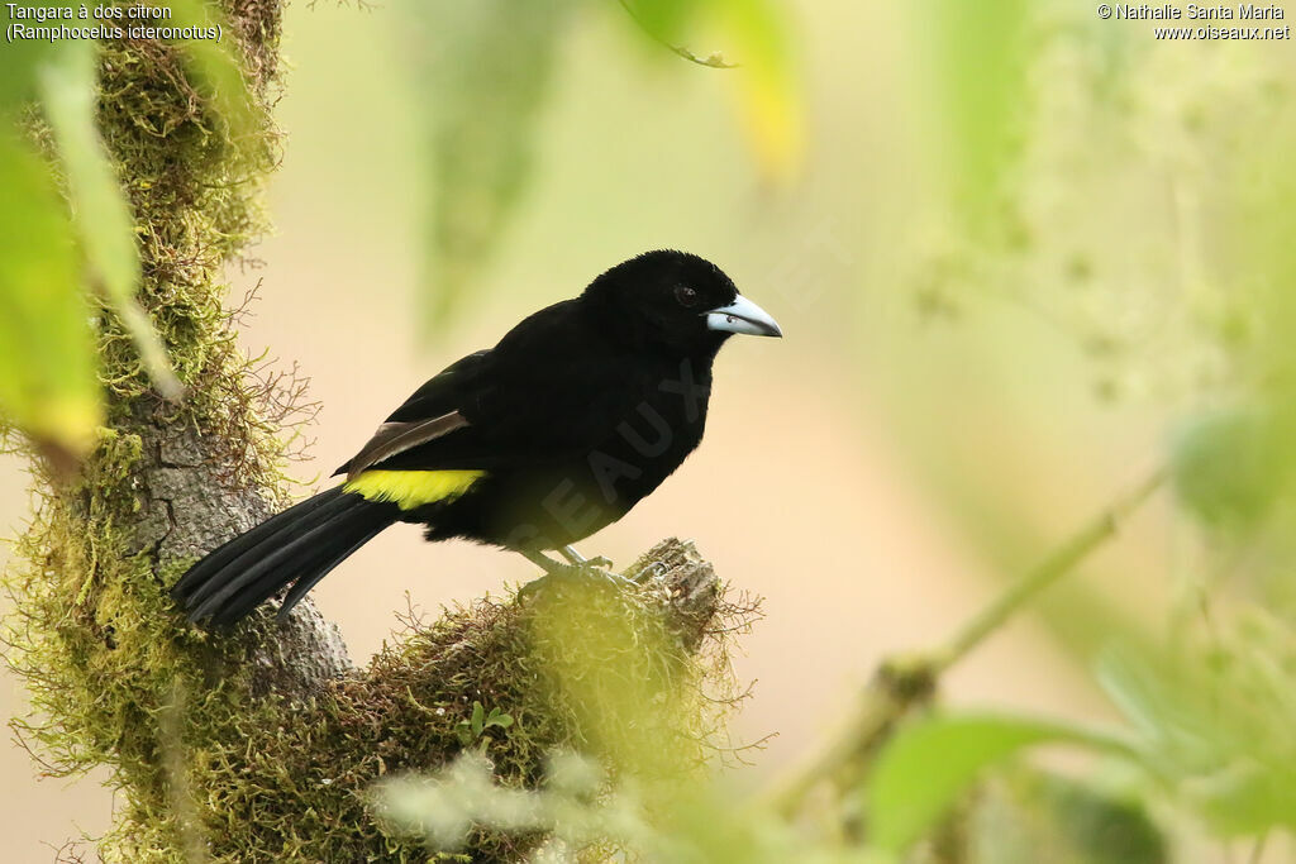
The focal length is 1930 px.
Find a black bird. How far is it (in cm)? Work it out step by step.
Position in the image: (514, 437)
Opposite edges: (193, 612), (757, 308)
Span in the image = sqrt((757 - 193)**2 + (612 - 308)**2) = 641 px
Physical span ~ 17.5 cm
Depth = focal length * physical span / span in the image = 1930 * 17.5 / 641 = 52.7 cm
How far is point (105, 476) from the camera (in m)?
0.43
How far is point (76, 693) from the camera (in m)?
0.45
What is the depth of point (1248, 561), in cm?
20.8
